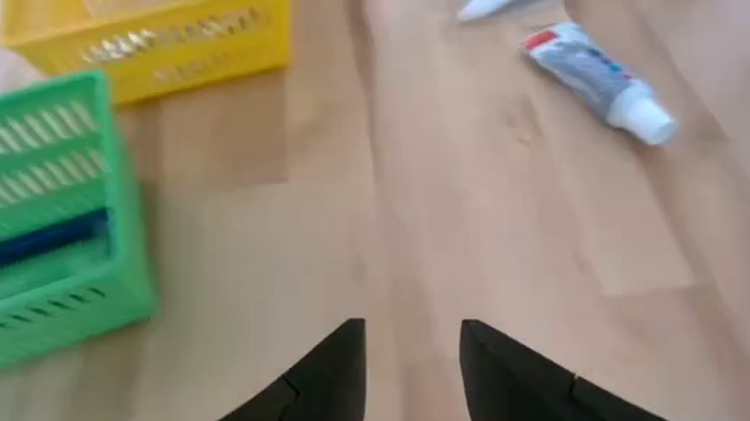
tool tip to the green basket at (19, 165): 22.3 centimeters
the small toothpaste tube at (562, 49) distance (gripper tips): 22.7 centimeters
